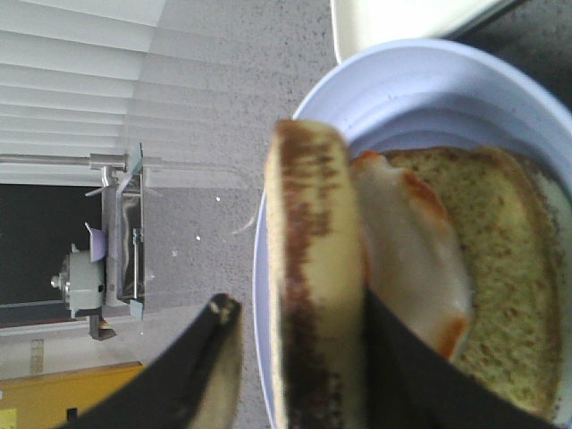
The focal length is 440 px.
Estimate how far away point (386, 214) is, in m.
0.155
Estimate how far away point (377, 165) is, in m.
0.168
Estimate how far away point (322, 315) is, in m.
0.096
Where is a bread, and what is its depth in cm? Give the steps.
Location: (313, 212)
Endpoints: (269, 276), (362, 273)
Span in the image = sqrt((362 - 269)^2 + (276 - 273)^2) = 93 px
True span ≈ 2.1 cm
Depth = focal length * true span / span in the image = 440 * 2.1 / 93 = 9.9 cm
